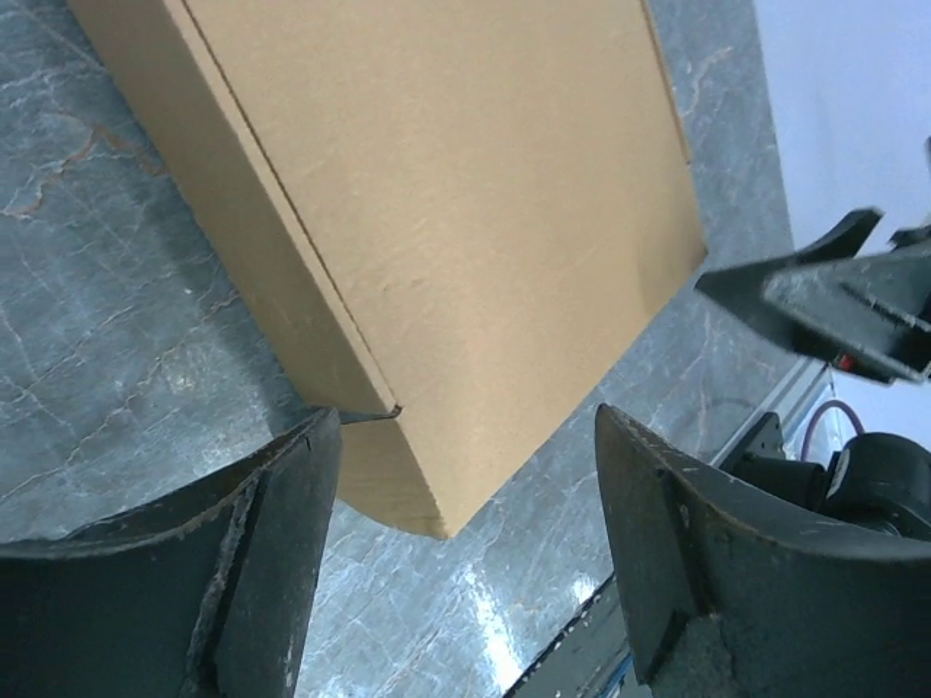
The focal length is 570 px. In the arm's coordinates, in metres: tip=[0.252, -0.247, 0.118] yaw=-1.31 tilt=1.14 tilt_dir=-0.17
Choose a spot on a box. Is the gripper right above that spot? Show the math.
Box: pixel (431, 188)
Spot straight below the gripper: (287, 421)
Offset right in the picture ≈ 0.021 m
Offset up in the picture ≈ 0.083 m
Picture right, in the arm's axes = (cos(yaw), sin(yaw)) = (cos(-1.31), sin(-1.31)) = (0.258, -0.966)
Picture up, in the arm's axes = (-sin(yaw), cos(yaw)) = (0.966, 0.258)
Move = offset right * picture right + offset up * picture up = 0.021 * (0.258, -0.966) + 0.083 * (0.966, 0.258) = (0.086, 0.001) m
New position = tip + move = (0.252, -0.247) + (0.086, 0.001) = (0.338, -0.246) m
Length of the move = sqrt(0.086^2 + 0.001^2) = 0.086 m
Lined up (within 0.02 m)? 0.086 >= 0.02, so no
